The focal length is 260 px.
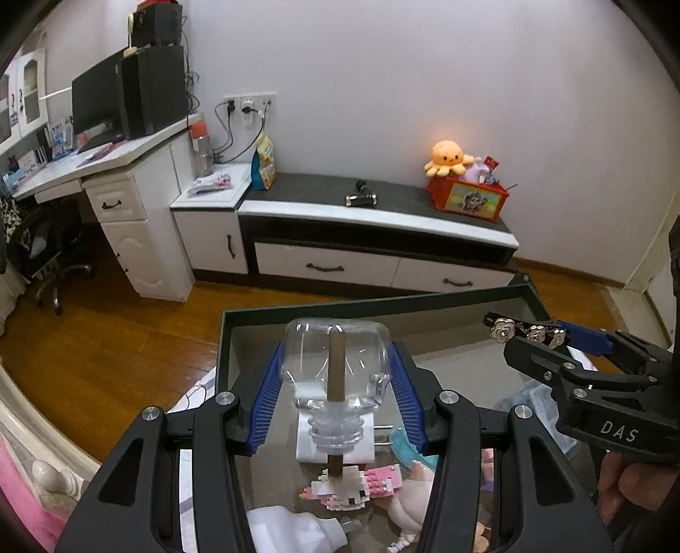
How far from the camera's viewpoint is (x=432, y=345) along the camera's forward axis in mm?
222

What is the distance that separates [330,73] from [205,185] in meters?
0.696

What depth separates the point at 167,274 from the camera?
95.6 cm

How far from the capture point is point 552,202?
1.109m

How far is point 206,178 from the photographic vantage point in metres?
1.012

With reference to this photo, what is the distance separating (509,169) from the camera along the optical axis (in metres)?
1.039

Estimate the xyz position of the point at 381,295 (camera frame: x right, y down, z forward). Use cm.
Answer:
(22.2, 7.0, 119.6)

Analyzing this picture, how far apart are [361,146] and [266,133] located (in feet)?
1.441

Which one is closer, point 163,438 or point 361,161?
point 163,438

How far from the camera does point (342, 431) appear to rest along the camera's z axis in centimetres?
9.5

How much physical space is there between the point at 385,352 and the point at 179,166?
114.1 cm

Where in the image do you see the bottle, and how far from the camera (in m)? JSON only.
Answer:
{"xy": [337, 374], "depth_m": 0.108}

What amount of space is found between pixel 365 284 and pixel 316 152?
0.640 meters

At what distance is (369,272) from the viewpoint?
1.099m

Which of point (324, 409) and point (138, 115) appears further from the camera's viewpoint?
point (138, 115)

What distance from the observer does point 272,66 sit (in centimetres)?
80.4

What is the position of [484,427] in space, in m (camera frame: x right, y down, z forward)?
(0.047, 0.046, 0.062)

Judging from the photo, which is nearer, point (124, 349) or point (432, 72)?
point (432, 72)

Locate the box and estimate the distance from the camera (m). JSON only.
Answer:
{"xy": [225, 340], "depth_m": 0.161}
